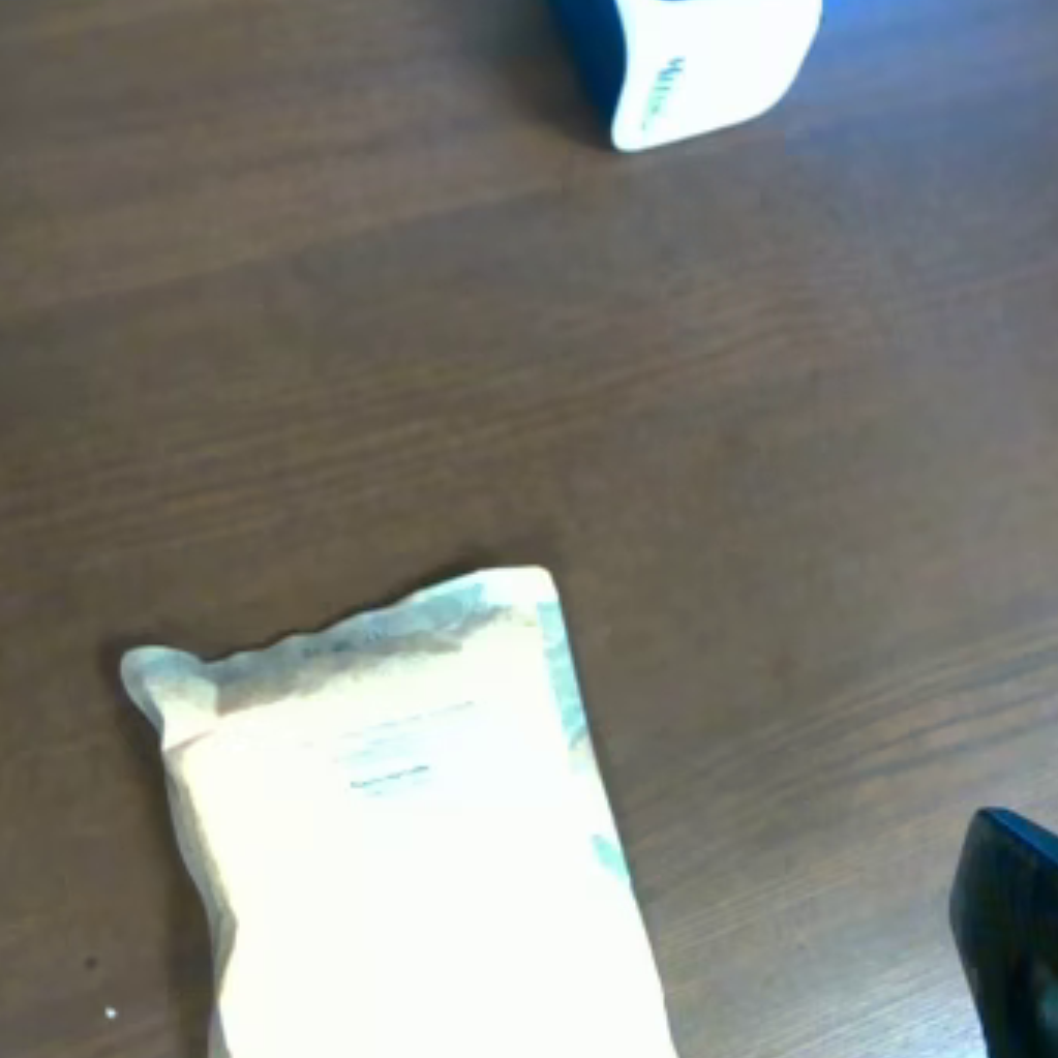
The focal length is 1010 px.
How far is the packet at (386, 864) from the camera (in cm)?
33.3
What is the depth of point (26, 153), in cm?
39.0
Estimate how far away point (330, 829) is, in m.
0.320
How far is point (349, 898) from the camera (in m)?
0.317
